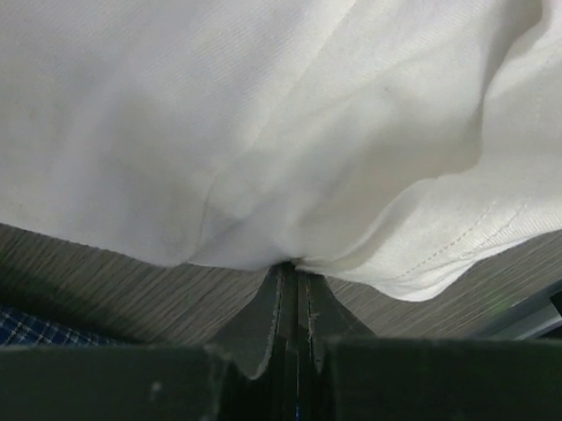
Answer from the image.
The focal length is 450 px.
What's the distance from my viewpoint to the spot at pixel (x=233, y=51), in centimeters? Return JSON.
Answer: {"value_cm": 9.8}
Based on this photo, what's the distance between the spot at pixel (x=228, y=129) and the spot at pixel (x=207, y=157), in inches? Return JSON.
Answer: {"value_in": 0.4}
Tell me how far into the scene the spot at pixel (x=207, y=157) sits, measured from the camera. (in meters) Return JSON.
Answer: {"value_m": 0.118}
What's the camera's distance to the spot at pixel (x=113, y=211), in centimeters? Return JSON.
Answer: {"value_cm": 11.9}
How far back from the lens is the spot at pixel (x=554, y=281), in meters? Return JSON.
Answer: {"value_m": 0.205}
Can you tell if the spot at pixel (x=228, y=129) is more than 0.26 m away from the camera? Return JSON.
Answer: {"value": false}
